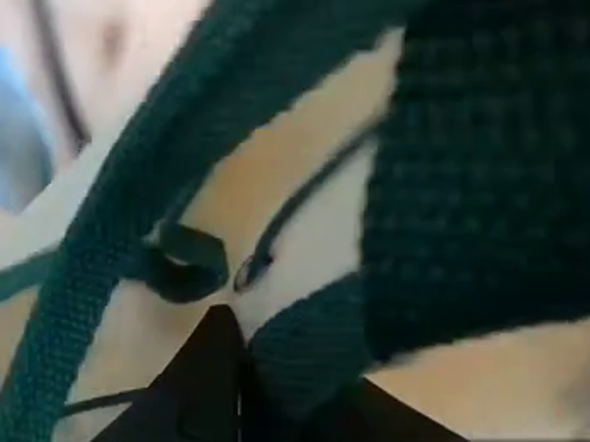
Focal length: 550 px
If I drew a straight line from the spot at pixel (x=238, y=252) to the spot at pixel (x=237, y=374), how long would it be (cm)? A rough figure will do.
The distance is about 18 centimetres.
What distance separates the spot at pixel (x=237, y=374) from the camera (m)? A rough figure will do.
Close to 0.08 metres.
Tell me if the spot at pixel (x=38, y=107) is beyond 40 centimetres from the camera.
No
